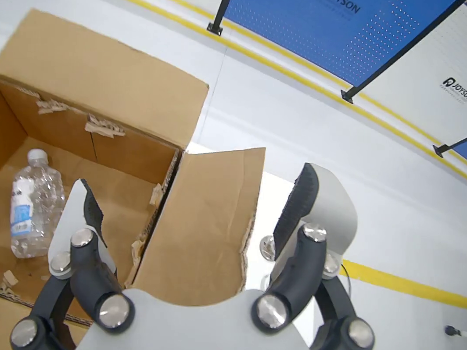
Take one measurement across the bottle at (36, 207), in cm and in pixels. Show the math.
Actual span ≈ 17.8 cm
Opposite edges: (34, 256), (40, 149)
Span in the image = √((40 − 34)² + (256 − 149)²) = 107 px
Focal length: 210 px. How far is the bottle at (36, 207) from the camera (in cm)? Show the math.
Distance = focal length × actual span / span in the image = 210 × 17.8 / 107 = 34.9 cm
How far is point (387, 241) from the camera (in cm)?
139.3
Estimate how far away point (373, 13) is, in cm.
151.7
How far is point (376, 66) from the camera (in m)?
1.834
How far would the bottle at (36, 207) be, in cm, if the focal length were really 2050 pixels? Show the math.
Distance = focal length × actual span / span in the image = 2050 × 17.8 / 107 = 341.0 cm
